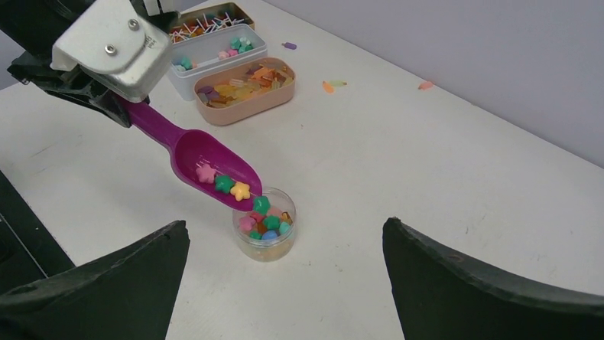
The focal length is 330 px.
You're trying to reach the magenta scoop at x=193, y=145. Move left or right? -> Left for the magenta scoop at x=193, y=145.
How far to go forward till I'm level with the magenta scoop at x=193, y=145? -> Still 18.2 cm.
